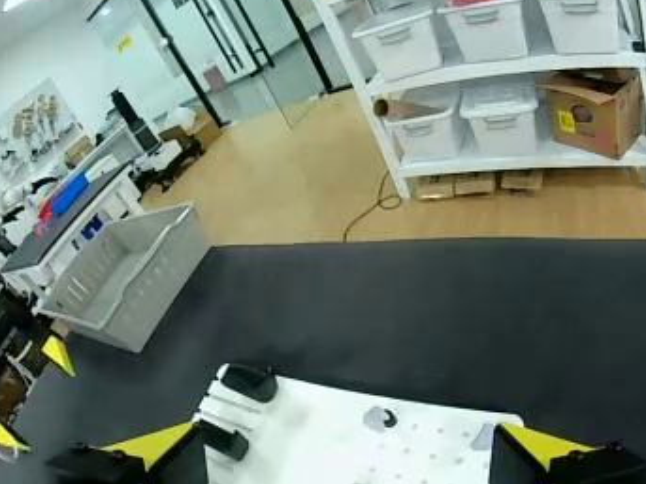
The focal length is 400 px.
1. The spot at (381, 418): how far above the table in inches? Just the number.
0.8
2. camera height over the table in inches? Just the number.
10.7
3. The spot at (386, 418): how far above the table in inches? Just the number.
0.8
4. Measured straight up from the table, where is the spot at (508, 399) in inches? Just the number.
0.0
